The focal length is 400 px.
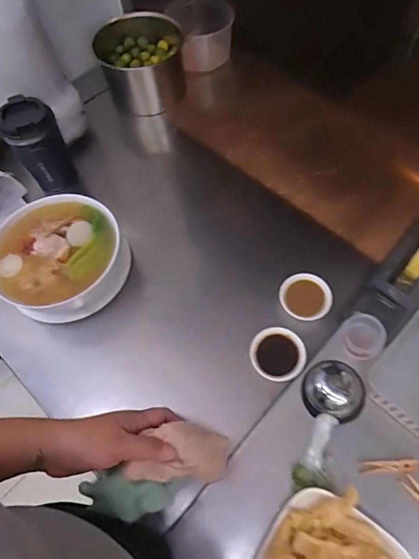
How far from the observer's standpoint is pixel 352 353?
1.811 ft

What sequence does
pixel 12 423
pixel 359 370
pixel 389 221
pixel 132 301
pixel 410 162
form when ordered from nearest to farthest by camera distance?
1. pixel 12 423
2. pixel 359 370
3. pixel 389 221
4. pixel 410 162
5. pixel 132 301

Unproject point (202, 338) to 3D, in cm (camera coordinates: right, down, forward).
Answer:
(-1.8, 15.1, 105.6)

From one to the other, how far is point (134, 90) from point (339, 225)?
0.461 m

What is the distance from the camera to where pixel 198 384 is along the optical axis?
1.099m

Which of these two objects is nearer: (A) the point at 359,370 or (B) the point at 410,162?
(A) the point at 359,370

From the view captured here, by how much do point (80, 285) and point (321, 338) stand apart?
352 mm

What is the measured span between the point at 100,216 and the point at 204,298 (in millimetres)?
458

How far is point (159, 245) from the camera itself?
0.903m

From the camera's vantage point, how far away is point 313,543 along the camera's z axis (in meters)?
0.425

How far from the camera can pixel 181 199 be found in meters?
0.796

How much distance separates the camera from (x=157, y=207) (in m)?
0.819

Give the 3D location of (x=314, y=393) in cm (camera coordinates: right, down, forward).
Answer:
(13.7, 14.8, 52.4)

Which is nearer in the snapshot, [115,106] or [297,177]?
[297,177]

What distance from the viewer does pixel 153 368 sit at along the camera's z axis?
110.9cm

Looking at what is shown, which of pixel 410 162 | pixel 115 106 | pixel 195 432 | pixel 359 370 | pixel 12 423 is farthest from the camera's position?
pixel 115 106

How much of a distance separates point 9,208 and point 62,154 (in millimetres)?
129

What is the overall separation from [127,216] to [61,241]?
25.1cm

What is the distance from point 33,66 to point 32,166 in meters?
0.154

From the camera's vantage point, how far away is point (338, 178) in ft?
2.392

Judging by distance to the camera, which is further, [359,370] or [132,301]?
[132,301]

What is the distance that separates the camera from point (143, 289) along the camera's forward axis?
3.294ft

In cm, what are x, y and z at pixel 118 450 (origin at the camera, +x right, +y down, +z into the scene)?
(-8.6, 16.2, 39.6)
